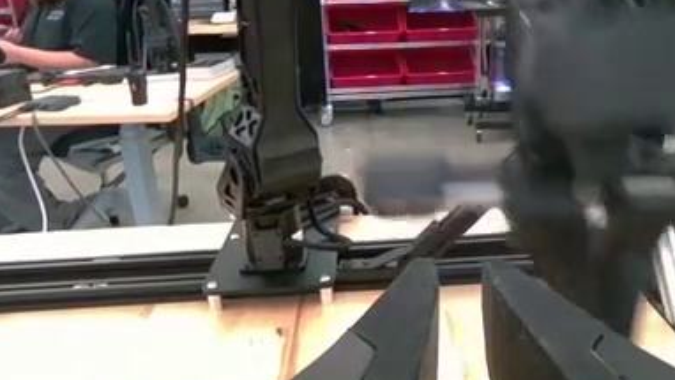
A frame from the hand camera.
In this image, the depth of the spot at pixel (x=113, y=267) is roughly 64.1 cm.
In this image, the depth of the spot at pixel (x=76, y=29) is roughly 226.5 cm.
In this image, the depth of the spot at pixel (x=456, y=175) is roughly 22.0 cm.
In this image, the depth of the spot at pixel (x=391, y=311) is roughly 8.1 cm.
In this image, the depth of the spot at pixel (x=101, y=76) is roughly 217.1 cm.
